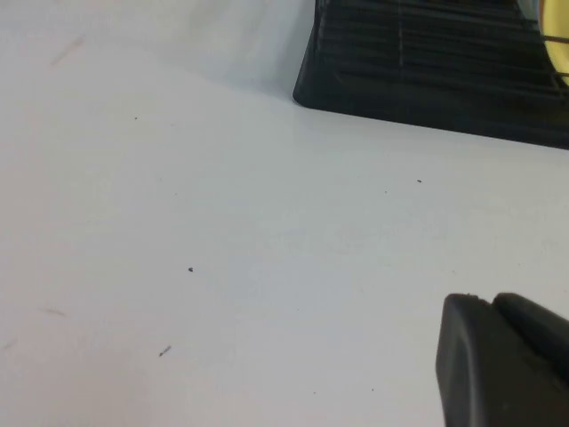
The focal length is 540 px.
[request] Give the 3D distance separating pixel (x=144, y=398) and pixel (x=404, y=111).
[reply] 0.271m
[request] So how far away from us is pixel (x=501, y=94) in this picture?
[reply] 0.403m
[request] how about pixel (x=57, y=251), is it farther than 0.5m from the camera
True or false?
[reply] false
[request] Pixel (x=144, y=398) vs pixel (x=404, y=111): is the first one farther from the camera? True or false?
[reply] false
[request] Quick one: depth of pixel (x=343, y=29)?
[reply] 0.465m
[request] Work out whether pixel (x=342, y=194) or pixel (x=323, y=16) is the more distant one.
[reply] pixel (x=323, y=16)
